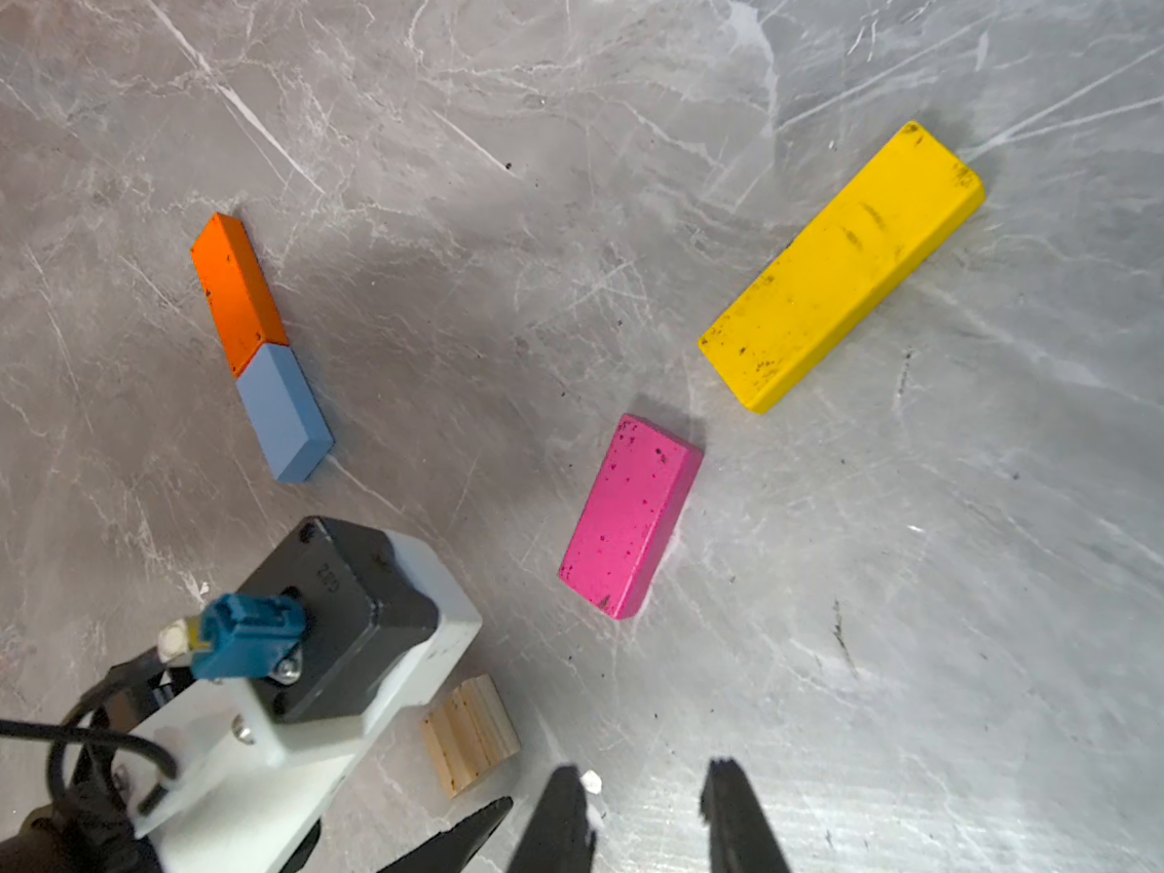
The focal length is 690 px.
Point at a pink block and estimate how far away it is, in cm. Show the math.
Pixel: (651, 464)
Opposite edges: (594, 603), (664, 432)
Apparent size = sqrt((664 - 594)^2 + (603 - 432)^2) = 185 px
Actual size: about 6.0 cm
Distance = focal length * actual size / apparent size = 690 * 6.0 / 185 = 22.4 cm
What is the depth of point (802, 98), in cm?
23.7
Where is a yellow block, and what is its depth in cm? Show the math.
Pixel: (911, 195)
Opposite edges: (801, 231), (875, 305)
Apparent size = sqrt((875 - 801)^2 + (305 - 231)^2) = 105 px
Actual size: about 3.2 cm
Distance = focal length * actual size / apparent size = 690 * 3.2 / 105 = 21.0 cm
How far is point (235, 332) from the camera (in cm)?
35.6
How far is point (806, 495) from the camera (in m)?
0.221
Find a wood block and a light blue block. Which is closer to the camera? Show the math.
Wood block: pixel (466, 729), depth: about 25.9 cm
Light blue block: pixel (295, 439), depth: about 32.3 cm
Compare the depths: 25.9 < 32.3
Closer to the camera: wood block
